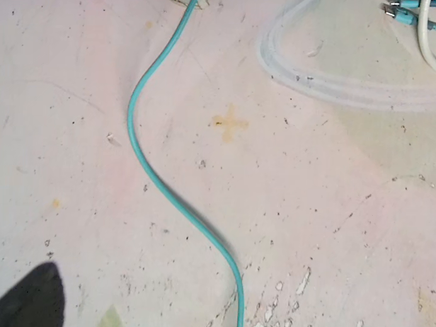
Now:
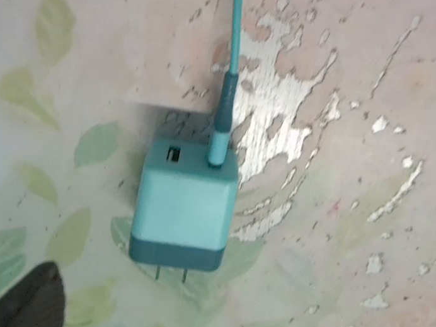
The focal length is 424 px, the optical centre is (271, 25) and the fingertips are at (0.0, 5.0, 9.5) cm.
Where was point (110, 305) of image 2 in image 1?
out of view
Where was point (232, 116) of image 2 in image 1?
out of view
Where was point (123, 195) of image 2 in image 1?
out of view
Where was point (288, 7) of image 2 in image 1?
[272, 318]
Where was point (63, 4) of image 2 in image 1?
[116, 320]
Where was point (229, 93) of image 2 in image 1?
out of view
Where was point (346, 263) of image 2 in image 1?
out of view
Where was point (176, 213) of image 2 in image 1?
out of view
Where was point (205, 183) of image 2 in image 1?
out of view
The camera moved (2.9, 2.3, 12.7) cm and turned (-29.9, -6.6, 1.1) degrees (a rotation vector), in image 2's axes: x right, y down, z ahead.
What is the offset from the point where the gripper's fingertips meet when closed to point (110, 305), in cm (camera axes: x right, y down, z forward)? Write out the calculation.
Same point in image 1: out of view, so can't triangulate
Depth ≈ 21.4 cm
Right of the camera ≈ -8.1 cm
Down from the camera ≈ 13.2 cm
Offset = (right, down, depth) - fingertips = (-8.1, 13.2, 21.4) - (0.0, 5.0, 9.5) = (-8.1, 8.2, 11.9) cm
Is that point where the fingertips would close? no
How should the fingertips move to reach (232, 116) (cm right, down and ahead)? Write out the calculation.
Same point in image 1: out of view, so can't triangulate
Depth ≈ 17.6 cm
Right of the camera ≈ -1.6 cm
Down from the camera ≈ 3.5 cm
Offset = (right, down, depth) - fingertips = (-1.6, 3.5, 17.6) - (0.0, 5.0, 9.5) = (-1.6, -1.5, 8.1) cm
Is that point where the fingertips would close? no
